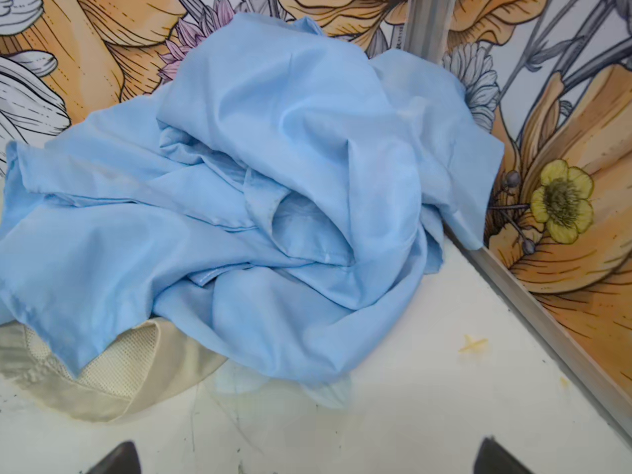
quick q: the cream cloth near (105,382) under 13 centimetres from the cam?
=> nope
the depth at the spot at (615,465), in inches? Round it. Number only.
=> 7
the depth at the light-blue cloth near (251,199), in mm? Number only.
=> 245
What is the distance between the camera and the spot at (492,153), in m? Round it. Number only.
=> 0.32
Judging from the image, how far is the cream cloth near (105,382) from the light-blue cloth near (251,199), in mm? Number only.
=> 143
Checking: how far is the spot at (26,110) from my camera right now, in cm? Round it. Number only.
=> 37
